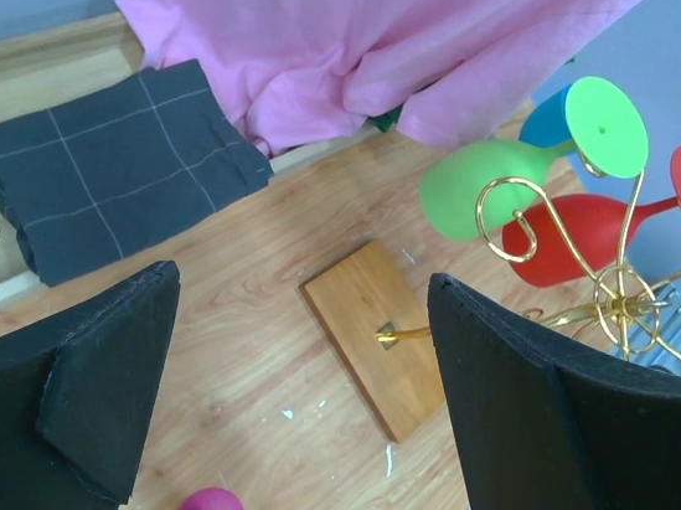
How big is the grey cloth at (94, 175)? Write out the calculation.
Physical size ≈ 23.9 cm
Edge pixels: (2, 213), (227, 121)
Size in pixels = √((227 - 2)² + (213 - 121)²) = 243 px
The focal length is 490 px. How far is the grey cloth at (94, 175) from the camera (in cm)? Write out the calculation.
Depth = focal length · physical size / size in pixels = 490 · 23.9 / 243 = 48.2 cm
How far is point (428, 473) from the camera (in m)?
0.578
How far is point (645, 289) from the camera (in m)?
0.330
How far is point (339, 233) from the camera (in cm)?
61.8
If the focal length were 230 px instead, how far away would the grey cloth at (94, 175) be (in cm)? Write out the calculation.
Depth = focal length · physical size / size in pixels = 230 · 23.9 / 243 = 22.6 cm
